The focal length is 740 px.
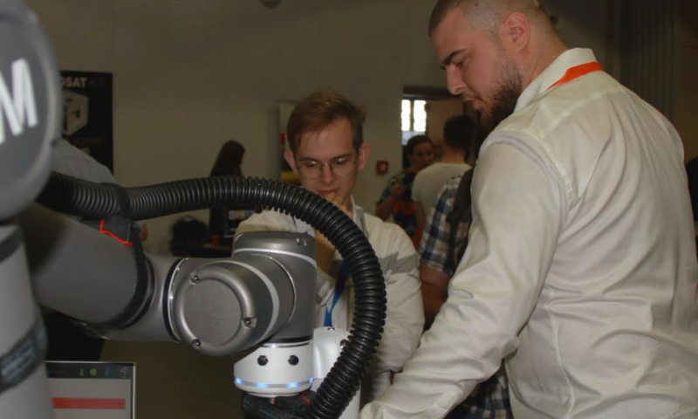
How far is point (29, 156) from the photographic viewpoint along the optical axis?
0.90 ft

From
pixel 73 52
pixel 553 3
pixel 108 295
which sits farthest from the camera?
pixel 553 3

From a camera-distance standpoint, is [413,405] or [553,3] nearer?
[413,405]

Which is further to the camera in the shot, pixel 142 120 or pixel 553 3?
pixel 553 3

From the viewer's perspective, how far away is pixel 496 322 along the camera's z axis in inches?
42.8

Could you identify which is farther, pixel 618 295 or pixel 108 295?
pixel 618 295

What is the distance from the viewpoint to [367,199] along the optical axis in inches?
285

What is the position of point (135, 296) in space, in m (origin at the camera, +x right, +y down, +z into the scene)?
(-0.15, 0.06, 0.52)

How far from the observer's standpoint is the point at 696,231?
3.68 m

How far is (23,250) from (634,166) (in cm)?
109

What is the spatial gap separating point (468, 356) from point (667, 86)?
7.23 metres

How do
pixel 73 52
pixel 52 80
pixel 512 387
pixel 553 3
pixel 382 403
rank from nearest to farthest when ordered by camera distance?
pixel 52 80, pixel 382 403, pixel 512 387, pixel 73 52, pixel 553 3

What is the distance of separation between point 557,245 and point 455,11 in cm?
57

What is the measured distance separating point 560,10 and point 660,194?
711 centimetres

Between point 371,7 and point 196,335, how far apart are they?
7020 mm

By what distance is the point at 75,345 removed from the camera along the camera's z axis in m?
2.51

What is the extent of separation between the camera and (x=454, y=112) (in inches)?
346

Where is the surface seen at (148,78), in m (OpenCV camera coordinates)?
(-1.77, -1.16, 6.57)

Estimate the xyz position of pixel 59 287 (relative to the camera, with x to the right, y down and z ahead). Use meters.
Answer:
(-0.17, 0.04, 0.43)

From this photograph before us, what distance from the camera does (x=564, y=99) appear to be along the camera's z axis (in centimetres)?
124

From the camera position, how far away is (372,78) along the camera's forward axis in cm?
732

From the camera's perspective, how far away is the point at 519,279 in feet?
3.61

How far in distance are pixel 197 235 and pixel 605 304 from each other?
5.48m
